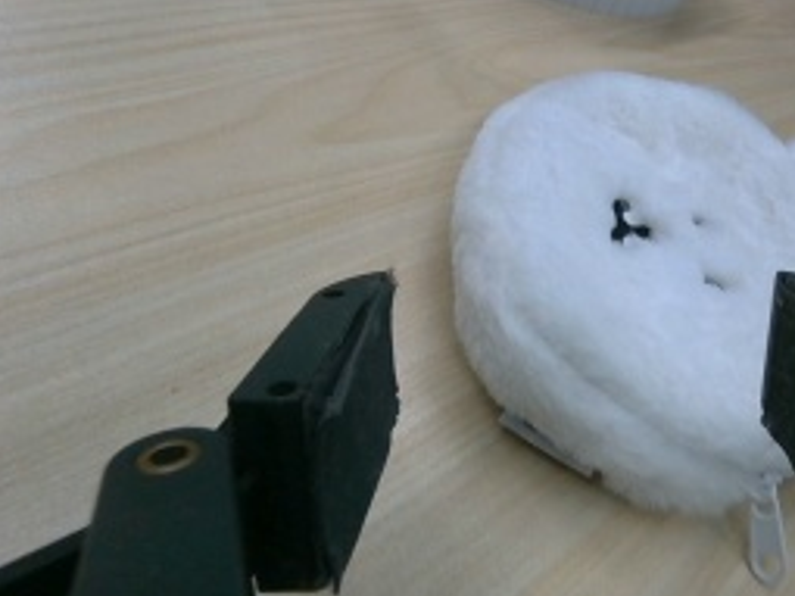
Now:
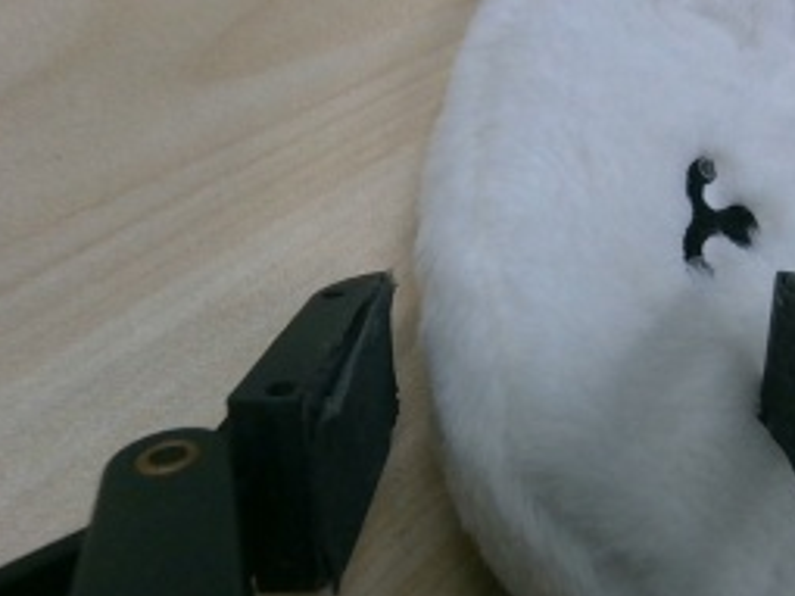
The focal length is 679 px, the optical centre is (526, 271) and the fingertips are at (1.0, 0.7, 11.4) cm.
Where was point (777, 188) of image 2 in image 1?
[669, 217]
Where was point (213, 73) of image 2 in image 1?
[328, 139]
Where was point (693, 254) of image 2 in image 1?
[618, 241]
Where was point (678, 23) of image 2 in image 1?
[607, 132]
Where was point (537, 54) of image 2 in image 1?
[527, 130]
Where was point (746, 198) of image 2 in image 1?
[650, 221]
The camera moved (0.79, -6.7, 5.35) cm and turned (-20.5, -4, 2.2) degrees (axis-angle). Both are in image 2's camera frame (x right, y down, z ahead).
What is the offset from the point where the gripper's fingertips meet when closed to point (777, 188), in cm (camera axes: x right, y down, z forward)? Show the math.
Same point in image 1: (669, 217)
Lens distortion: small
With the camera's turn undone = (669, 217) rotated by (20.5, 4, -2.2) degrees = (730, -57)
Parallax in y = -57 − 188 = -245 px
Pixels from centre = -57 − 271 = -328 px
Depth = (focal length × move down − pixels from centre × move ahead) / parallax = (679 × (-6.7) − (-328) × 5.35) / (-245) = (-4549.3 − (-1754.8)) / (-245) = -2794.5 / (-245) = 11.4 cm
Right of the camera = (x − centre x) × depth / focal length = (777 − 526) × 11.4 / 679 = 4.2 cm
Down from the camera = (y − centre y) × depth / focal length = (188 − 271) × 11.4 / 679 = -1.4 cm
From the fingertips = (right, down, depth) − fingertips = (4.2, -1.4, 11.4) − (1.0, 0.7, 11.4) = (3.2, -2.1, 0.0) cm
Between the fingers? no
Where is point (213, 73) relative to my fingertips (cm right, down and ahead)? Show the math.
Same point in image 1: (328, 139)
Lens distortion: small
With the camera's turn undone = (328, 139) rotated by (20.5, 4, -2.2) degrees = (343, -131)
Parallax in y = -131 − 73 = -204 px
Pixels from centre = -131 − 271 = -402 px
Depth = (focal length × move down − pixels from centre × move ahead) / parallax = (679 × (-6.7) − (-402) × 5.35) / (-204) = (-4549.3 − (-2150.7)) / (-204) = -2398.6 / (-204) = 11.8 cm
Right of the camera = (x − centre x) × depth / focal length = (213 − 526) × 11.8 / 679 = -5.4 cm
Down from the camera = (y − centre y) × depth / focal length = (73 − 271) × 11.8 / 679 = -3.4 cm
From the fingertips = (right, down, depth) − fingertips = (-5.4, -3.4, 11.8) − (1.0, 0.7, 11.4) = (-6.4, -4.1, 0.4) cm
Between the fingers? no
